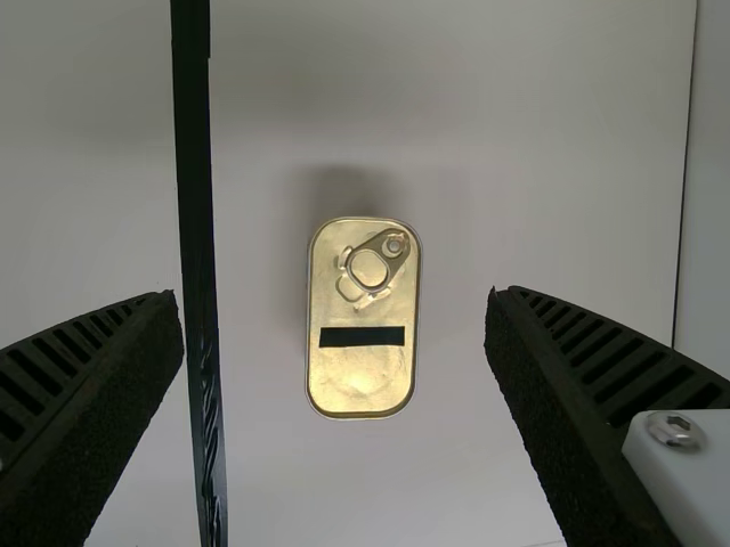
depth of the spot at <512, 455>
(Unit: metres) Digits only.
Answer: 0.294
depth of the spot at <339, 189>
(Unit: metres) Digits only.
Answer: 0.259
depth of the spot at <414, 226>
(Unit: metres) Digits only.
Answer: 0.268
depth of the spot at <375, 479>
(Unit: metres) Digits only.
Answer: 0.280
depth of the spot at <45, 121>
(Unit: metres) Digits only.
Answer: 0.231
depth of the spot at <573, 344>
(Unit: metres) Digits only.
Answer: 0.090
